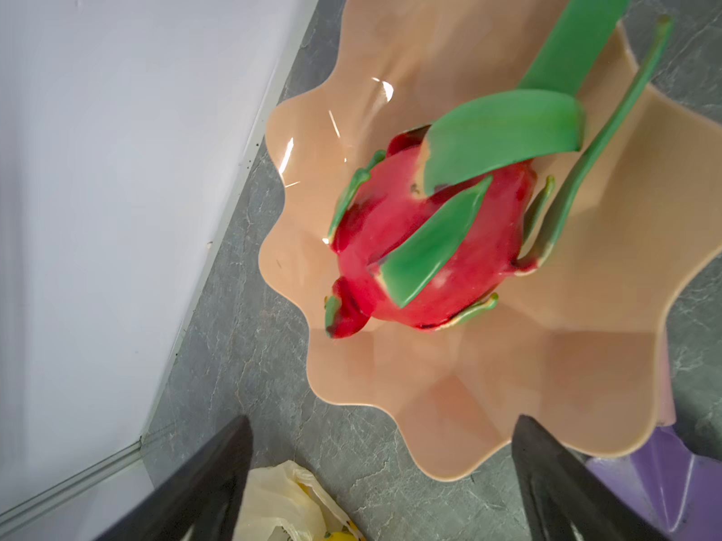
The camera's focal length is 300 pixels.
Input: Tell me the distance from the viewpoint to the surface at (x=419, y=73). In centimeters, please.
Output: 17.8
Input: Say the depth of the surface at (x=340, y=53). In centimeters, please.
Output: 18.4
Input: Say which is nearer to the lens: the surface at (x=440, y=237) or the surface at (x=310, y=252).
Output: surface at (x=440, y=237)
Input: So how far away from us is the surface at (x=78, y=499) in this picture in centimeters?
Output: 69.9
Input: In this photo, does the surface at (x=721, y=382) lie less than 28 centimeters from the point the shot was taken from?
Output: yep
Input: How far from the camera would you say the surface at (x=87, y=504) is in centimeters?
Output: 70.3
Input: Can you estimate how far the surface at (x=87, y=504) is from the surface at (x=310, y=252) in centimeters?
Output: 85.4
